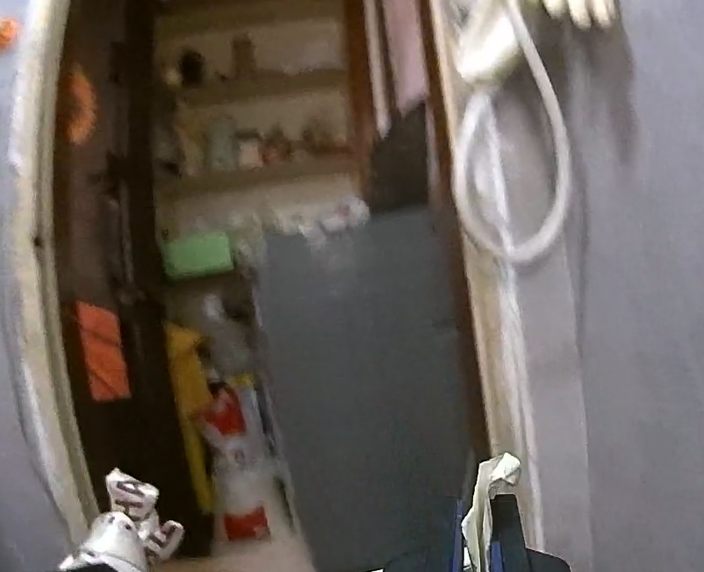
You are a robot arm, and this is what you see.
How much greater is the camera distance to the spot at pixel (625, 162) than to the flat folded wrapper @ (492, 489) (millimeters)? Number only.
Answer:
507
Give the depth of the crumpled wrapper @ (125, 541) relative to the camera. I need it in millimeters. Number only.
Answer:
145
Which sits closer to the camera, the spot at pixel (259, 131) or the spot at pixel (701, 567), in this frame?
Answer:
spot at pixel (701, 567)
